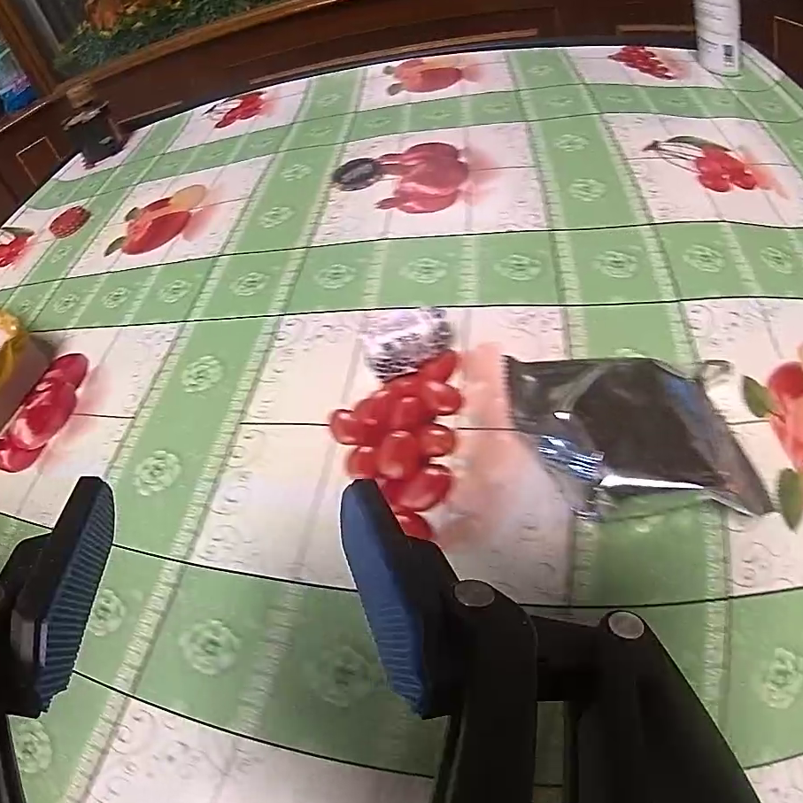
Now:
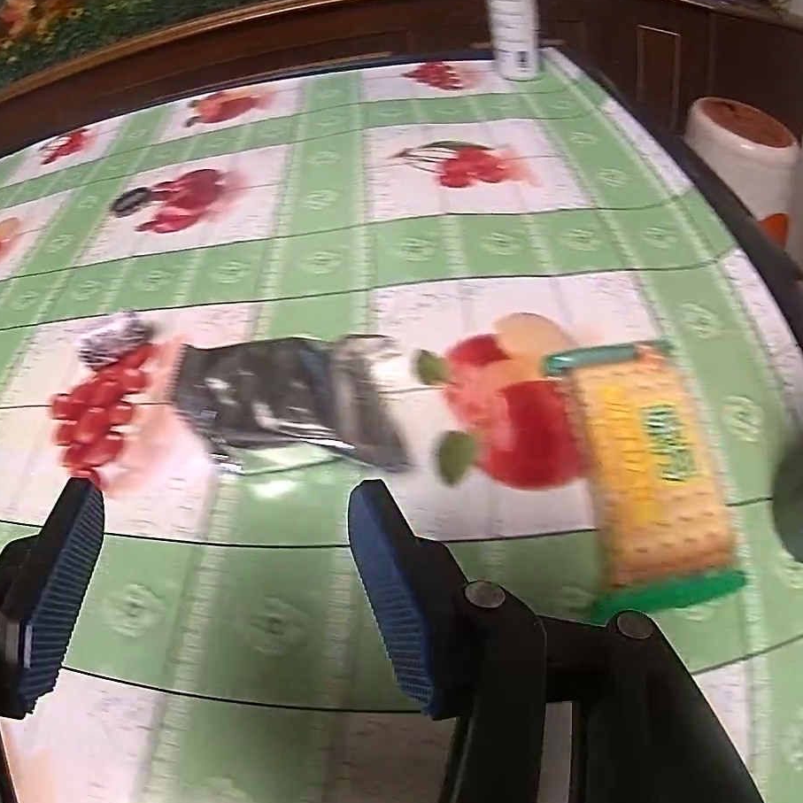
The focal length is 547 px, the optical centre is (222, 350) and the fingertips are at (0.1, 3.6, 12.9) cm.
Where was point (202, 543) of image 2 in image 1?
[568, 606]
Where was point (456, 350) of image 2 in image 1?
[774, 378]
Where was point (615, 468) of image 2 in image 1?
out of view
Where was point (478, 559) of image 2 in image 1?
out of view
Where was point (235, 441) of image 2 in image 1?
[623, 487]
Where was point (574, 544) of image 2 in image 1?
out of view
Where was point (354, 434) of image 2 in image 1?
[727, 474]
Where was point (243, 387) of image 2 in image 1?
[607, 416]
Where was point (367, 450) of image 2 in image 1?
[737, 492]
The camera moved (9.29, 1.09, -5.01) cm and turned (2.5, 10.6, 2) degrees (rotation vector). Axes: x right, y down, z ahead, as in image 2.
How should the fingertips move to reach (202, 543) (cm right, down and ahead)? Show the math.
Same point in image 1: (568, 606)
Lens distortion: too large to triangulate
Depth by eye ≈ 19.5 cm
Right of the camera ≈ -0.8 cm
Down from the camera ≈ 7.2 cm
Offset = (right, down, depth) - fingertips = (-0.8, 7.2, 19.5) - (0.1, 3.6, 12.9) = (-0.9, 3.6, 6.6) cm
Would the fingertips close on that exact spot? no
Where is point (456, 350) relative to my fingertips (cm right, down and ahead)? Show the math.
Same point in image 1: (774, 378)
Lens distortion: too large to triangulate
Depth by eye ≈ 22.2 cm
Right of the camera ≈ 10.1 cm
Down from the camera ≈ 0.0 cm
Offset = (right, down, depth) - fingertips = (10.1, 0.0, 22.2) - (0.1, 3.6, 12.9) = (10.0, -3.6, 9.3) cm
Would the fingertips close on that exact spot? no
